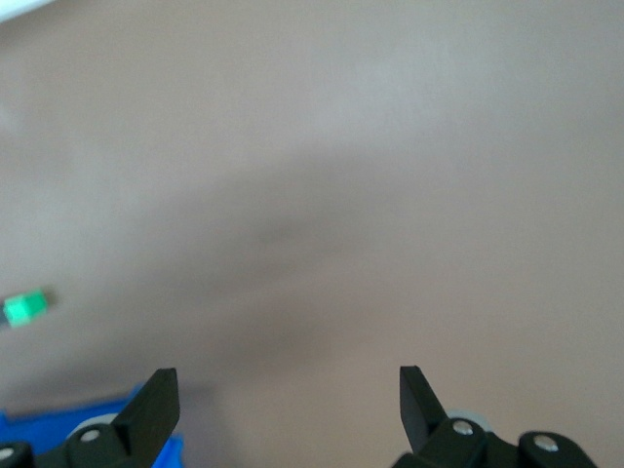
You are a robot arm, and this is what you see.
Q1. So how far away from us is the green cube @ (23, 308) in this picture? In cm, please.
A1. 58.9 cm or so.

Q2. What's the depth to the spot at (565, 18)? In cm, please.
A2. Depth: 47.7 cm.

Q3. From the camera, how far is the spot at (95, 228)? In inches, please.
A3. It's about 23.2 in away.

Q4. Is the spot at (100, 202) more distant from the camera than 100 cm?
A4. no

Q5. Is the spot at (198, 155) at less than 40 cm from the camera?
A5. no

